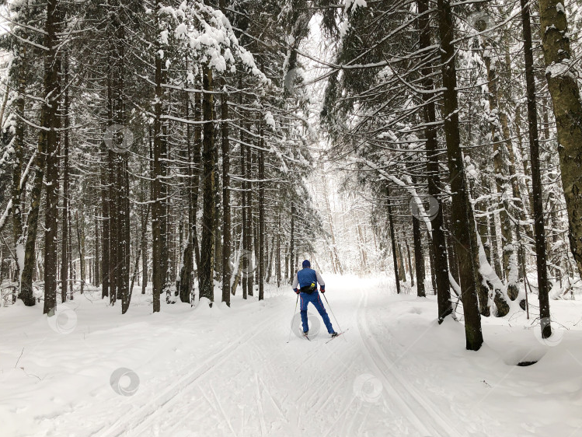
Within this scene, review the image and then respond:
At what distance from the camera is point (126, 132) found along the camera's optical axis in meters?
11.3

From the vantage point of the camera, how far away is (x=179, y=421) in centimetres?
411

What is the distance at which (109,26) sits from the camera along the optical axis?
34.1 feet

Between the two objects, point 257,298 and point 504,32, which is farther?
point 257,298

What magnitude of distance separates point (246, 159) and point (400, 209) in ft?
30.1

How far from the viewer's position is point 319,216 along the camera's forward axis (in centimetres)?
2933

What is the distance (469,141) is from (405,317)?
602 centimetres

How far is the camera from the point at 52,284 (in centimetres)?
975

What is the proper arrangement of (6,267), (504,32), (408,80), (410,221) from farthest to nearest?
(6,267) > (410,221) > (408,80) > (504,32)

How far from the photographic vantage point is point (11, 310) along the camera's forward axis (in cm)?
1017

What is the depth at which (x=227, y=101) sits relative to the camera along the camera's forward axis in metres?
14.5

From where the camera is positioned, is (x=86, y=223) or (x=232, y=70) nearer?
(x=232, y=70)

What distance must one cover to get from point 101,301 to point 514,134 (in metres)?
22.2

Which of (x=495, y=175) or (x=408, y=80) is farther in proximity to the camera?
(x=495, y=175)

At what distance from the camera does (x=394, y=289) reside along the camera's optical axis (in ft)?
79.7

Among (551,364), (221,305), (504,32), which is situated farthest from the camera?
(221,305)

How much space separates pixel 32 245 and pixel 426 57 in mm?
13116

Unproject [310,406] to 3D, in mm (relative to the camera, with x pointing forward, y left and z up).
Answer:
(4642, -275, -2673)

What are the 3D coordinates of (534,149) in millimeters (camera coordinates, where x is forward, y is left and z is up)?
(6971, -5197, 1469)

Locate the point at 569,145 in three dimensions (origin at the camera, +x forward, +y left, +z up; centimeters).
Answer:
(425, -363, 95)

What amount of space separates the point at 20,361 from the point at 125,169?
7.88m

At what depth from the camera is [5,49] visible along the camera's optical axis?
1165 centimetres

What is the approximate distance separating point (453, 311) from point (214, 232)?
32.0 feet
